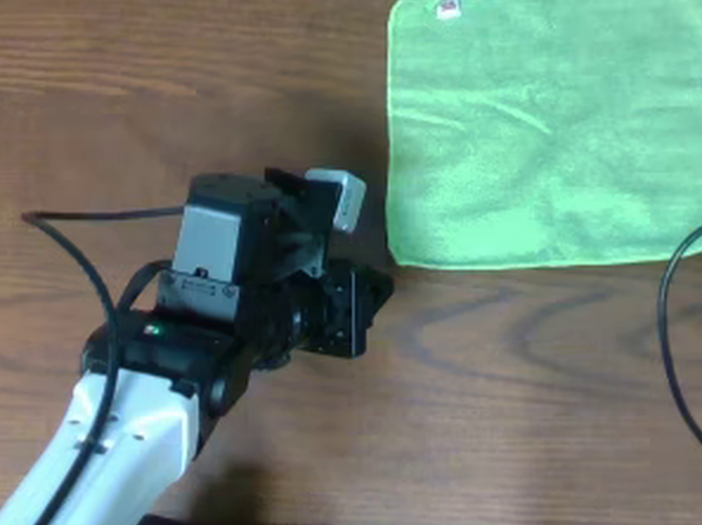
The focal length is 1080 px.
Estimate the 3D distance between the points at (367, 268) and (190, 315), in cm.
14.2
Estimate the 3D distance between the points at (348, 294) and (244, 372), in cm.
11.4
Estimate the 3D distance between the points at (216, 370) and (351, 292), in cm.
15.0
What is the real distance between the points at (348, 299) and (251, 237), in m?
0.104
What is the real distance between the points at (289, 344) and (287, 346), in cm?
0.2
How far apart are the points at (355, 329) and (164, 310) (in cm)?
13.9
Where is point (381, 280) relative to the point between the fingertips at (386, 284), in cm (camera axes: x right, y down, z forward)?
-0.2, -0.6, -2.0
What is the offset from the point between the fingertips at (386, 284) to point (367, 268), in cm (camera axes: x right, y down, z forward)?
-0.4, -2.2, -9.3
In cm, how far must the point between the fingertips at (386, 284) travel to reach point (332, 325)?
10.3
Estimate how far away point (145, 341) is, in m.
0.610
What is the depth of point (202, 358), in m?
0.606
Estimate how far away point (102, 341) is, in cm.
60.4
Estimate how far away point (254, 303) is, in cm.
70.3
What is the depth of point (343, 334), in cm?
75.2
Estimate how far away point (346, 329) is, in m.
0.751
